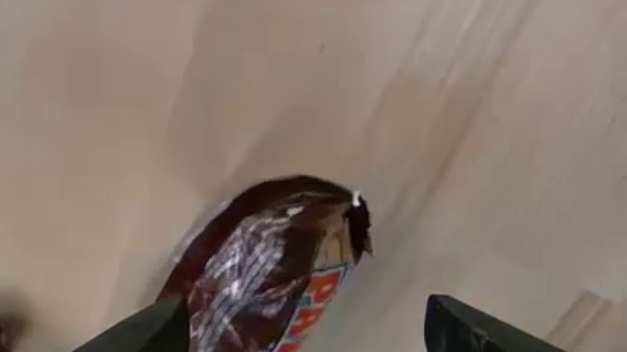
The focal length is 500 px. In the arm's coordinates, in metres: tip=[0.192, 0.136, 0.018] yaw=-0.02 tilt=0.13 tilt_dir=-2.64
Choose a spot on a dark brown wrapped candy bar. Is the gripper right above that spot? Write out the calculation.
Dark brown wrapped candy bar: at (264, 310)
Where the gripper would land: (315, 300)
Gap right in the picture ≈ -0.012 m
Gap up in the picture ≈ -0.002 m
Picture right, in the arm's axes = (cos(yaw), sin(yaw)) = (cos(-0.02), sin(-0.02)) = (1.000, -0.020)
Picture up, in the arm's axes = (-sin(yaw), cos(yaw)) = (0.020, 1.000)
Move = gap right * picture right + gap up * picture up = -0.012 * (1.000, -0.020) + (-0.002) * (0.020, 1.000) = (-0.012, -0.002) m
New position = tip + move = (0.192, 0.136) + (-0.012, -0.002) = (0.180, 0.134) m
Length of the move = sqrt((-0.012)^2 + (-0.002)^2) = 0.012 m
Lined up (within 0.02 m)? 0.012 < 0.02, so yes
